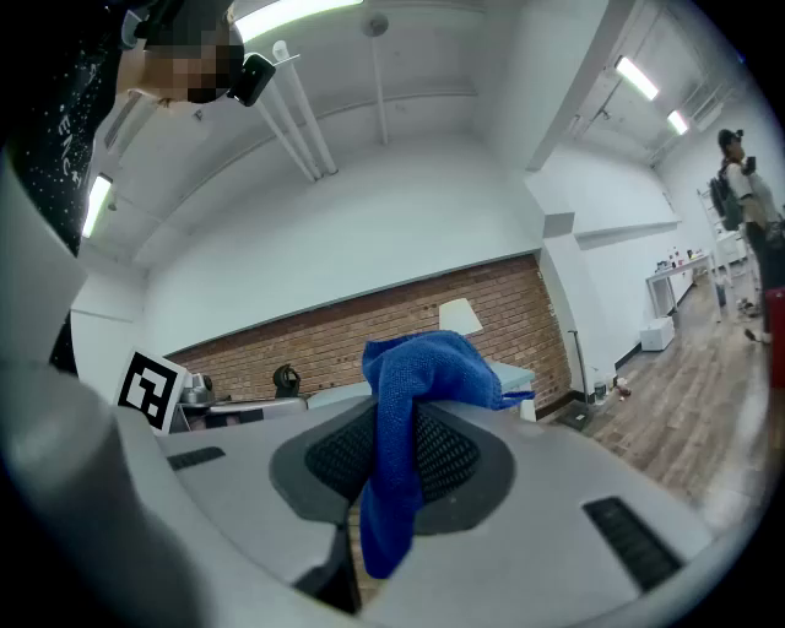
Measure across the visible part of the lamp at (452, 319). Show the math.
True span ≈ 17.1 cm
Endpoints: (439, 324), (473, 313)
Apparent span = sqrt((473 - 439)^2 + (324 - 313)^2) = 36 px
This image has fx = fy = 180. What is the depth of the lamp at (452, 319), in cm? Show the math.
Depth = focal length * true span / apparent span = 180 * 17.1 / 36 = 85.5 cm
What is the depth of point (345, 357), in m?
1.47
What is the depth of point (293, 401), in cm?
16.1
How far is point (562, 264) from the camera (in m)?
1.24
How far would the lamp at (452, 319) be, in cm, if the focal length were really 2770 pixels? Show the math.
Depth = focal length * true span / apparent span = 2770 * 17.1 / 36 = 1315.8 cm
